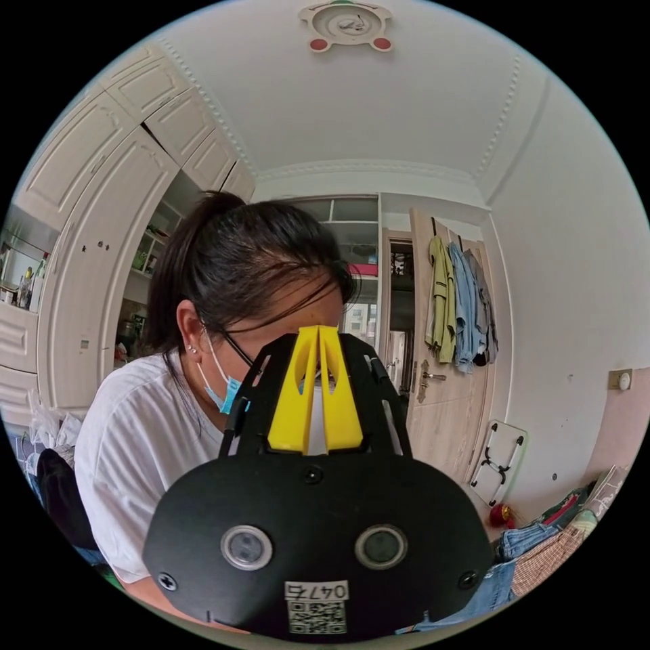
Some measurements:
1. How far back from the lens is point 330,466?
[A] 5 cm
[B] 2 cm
A
